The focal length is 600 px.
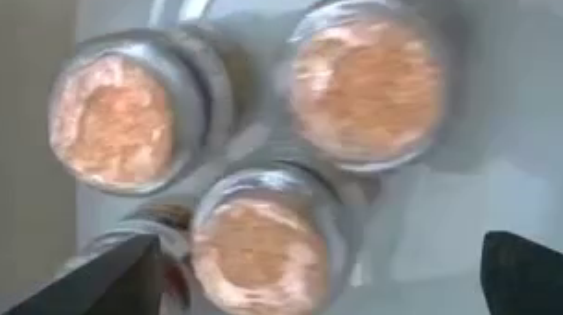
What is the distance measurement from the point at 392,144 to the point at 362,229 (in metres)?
0.071

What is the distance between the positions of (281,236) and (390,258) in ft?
0.219

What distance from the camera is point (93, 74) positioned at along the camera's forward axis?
0.423 feet

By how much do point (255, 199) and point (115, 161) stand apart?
0.033 m

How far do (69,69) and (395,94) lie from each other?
72 mm

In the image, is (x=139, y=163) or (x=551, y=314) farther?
(x=139, y=163)

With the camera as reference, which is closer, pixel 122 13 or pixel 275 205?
pixel 275 205

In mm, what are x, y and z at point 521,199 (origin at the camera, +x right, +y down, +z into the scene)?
(69, 12, 174)

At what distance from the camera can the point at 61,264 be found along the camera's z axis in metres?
0.193

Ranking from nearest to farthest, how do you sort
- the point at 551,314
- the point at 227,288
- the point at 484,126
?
1. the point at 551,314
2. the point at 227,288
3. the point at 484,126

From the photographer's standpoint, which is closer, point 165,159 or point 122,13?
point 165,159

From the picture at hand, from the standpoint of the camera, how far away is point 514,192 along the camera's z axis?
0.572 ft

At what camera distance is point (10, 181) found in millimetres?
165

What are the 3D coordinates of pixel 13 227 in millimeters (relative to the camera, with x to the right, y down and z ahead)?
(-77, 20, 168)

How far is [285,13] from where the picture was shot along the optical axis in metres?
0.176

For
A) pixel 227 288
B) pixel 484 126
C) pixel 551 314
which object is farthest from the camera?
pixel 484 126

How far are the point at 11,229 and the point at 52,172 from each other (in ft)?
0.084

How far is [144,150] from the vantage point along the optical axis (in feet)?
0.434

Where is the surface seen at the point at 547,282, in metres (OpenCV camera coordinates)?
(0.038, 0.018, 0.086)

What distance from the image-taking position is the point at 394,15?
0.119 metres

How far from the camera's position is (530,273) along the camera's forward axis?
0.090 metres

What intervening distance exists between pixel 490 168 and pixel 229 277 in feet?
0.278

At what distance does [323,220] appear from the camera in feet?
0.441
